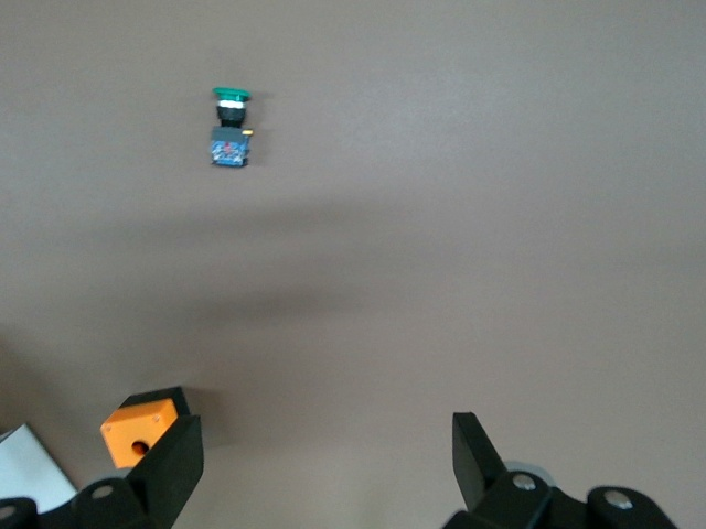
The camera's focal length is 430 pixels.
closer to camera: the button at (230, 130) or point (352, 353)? Looks like the button at (230, 130).
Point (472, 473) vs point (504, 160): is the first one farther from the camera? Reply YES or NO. NO
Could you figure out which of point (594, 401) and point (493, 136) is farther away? point (594, 401)
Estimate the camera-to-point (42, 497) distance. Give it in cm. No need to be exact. 53 cm or so.
